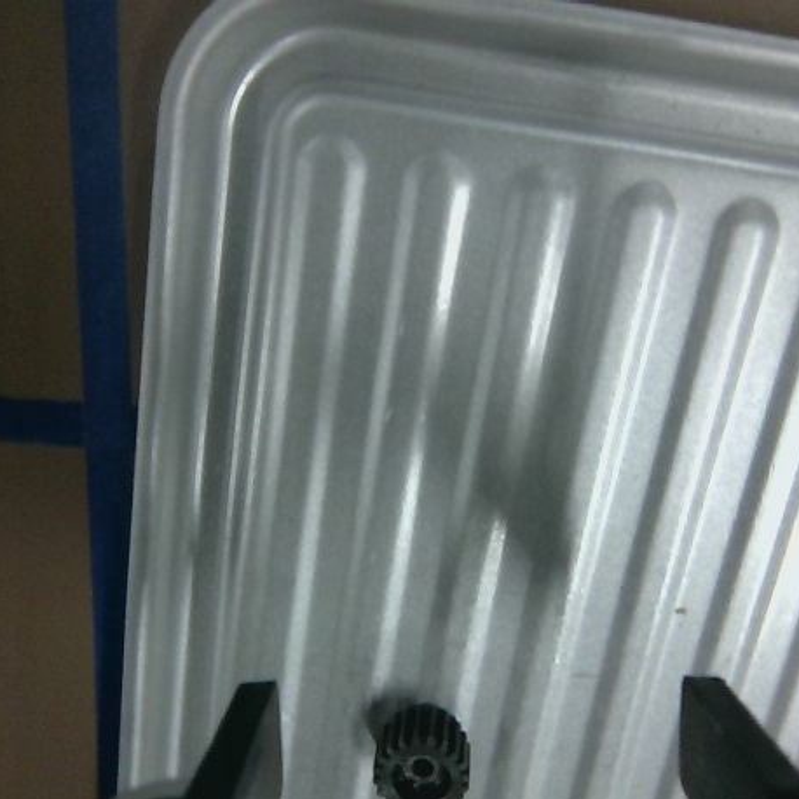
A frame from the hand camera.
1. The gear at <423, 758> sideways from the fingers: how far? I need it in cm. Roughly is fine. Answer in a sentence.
The arm's lateral step to align the jaws with the gear at <423, 758> is 1 centimetre to the left.
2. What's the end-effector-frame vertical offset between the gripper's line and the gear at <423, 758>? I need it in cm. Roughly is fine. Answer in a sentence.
The up/down move of the end effector in its own frame that lines it up with the gear at <423, 758> is 2 centimetres down.
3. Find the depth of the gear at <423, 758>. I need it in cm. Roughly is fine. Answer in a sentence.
The camera sees the gear at <423, 758> at a depth of 18 centimetres.
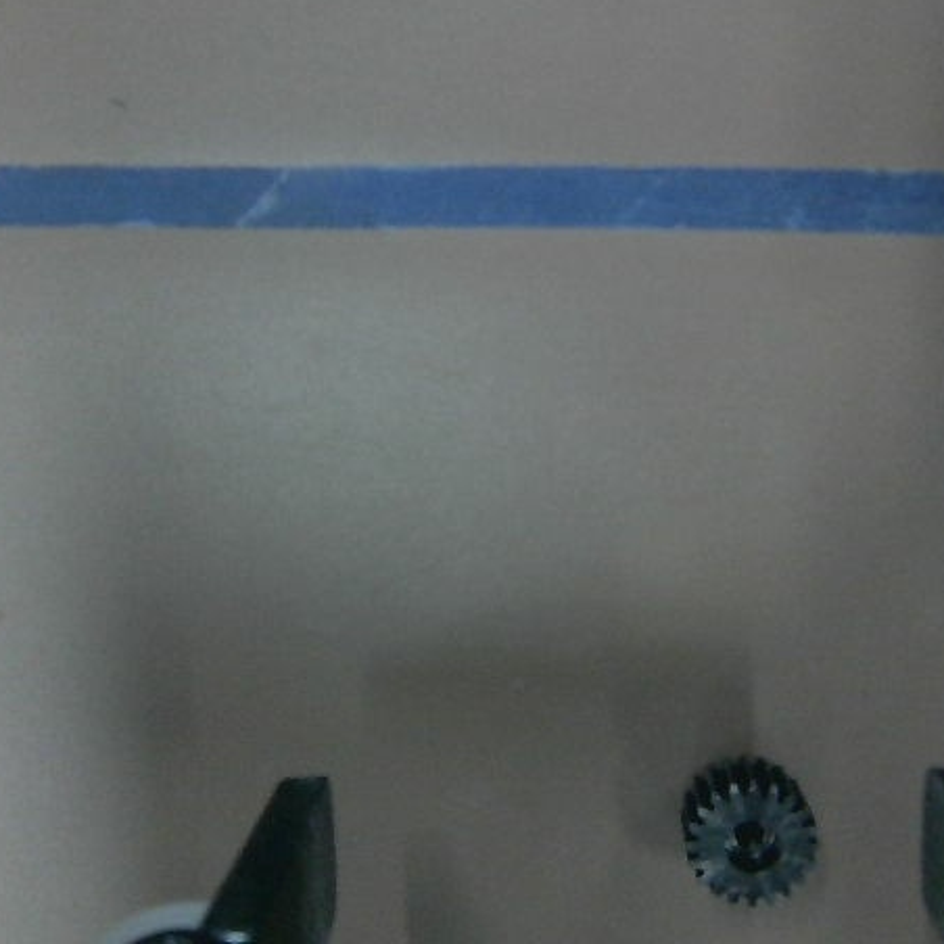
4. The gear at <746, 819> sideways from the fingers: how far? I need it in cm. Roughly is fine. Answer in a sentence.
The arm's lateral step to align the jaws with the gear at <746, 819> is 2 centimetres to the right.
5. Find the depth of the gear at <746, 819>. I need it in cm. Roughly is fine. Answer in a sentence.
The camera sees the gear at <746, 819> at a depth of 16 centimetres.
